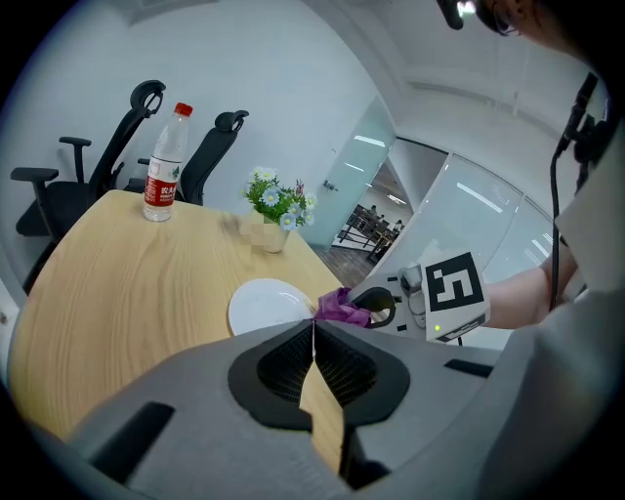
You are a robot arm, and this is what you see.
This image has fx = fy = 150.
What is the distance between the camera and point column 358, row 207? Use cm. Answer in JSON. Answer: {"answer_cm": 272}
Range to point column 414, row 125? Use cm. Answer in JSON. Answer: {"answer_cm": 169}
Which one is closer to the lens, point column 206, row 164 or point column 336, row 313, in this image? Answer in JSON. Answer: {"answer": "point column 336, row 313"}
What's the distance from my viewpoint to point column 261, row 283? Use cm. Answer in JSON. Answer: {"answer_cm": 25}
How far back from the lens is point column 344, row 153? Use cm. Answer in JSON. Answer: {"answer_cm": 165}
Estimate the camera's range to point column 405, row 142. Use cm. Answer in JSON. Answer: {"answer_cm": 188}
